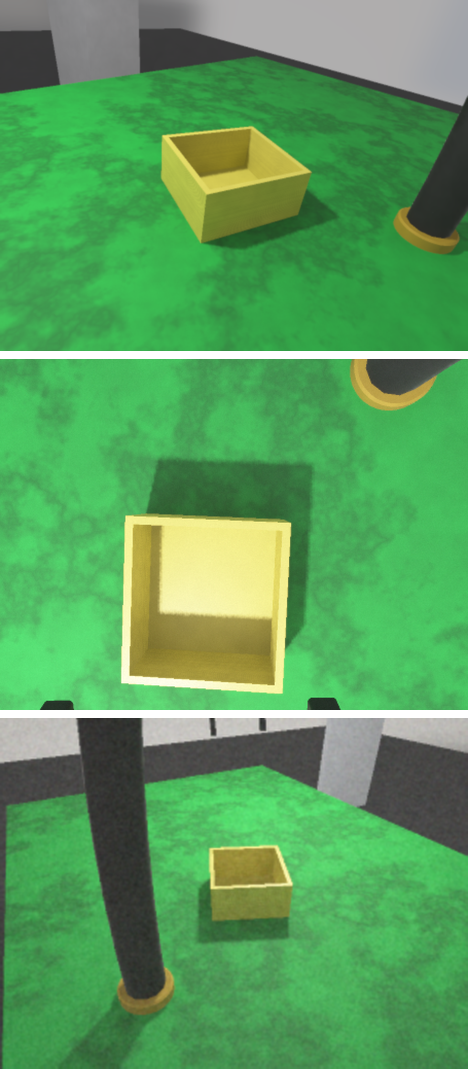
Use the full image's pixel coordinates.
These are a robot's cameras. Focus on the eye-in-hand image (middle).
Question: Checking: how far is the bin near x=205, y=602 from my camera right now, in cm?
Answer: 47.6 cm

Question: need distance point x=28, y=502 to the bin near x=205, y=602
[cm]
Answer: 24.6 cm

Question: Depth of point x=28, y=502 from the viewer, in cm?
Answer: 47.7 cm

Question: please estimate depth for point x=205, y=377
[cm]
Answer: 45.8 cm

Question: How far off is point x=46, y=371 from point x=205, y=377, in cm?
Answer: 18.9 cm

